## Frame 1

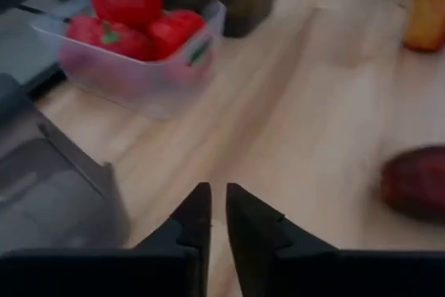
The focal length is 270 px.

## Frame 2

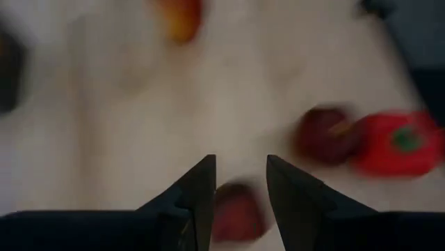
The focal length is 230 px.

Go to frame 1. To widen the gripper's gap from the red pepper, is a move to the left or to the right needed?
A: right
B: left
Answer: A
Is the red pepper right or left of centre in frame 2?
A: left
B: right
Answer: B
